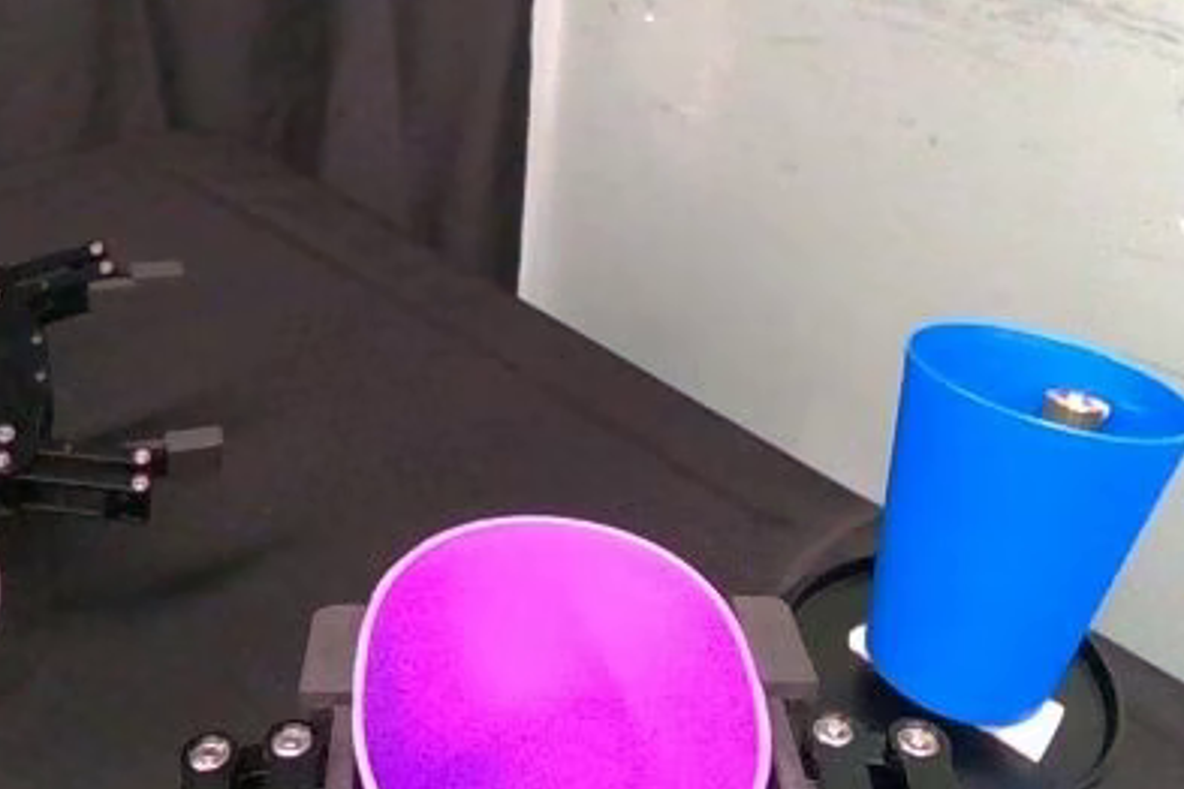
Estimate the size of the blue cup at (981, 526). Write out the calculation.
Physical size: about 9.4 cm
Edges: (901, 688), (1074, 343)
Size in the image = sqrt((1074 - 901)^2 + (688 - 343)^2) = 386 px
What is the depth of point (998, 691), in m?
0.274
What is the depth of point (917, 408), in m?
0.271
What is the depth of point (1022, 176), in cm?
72.6
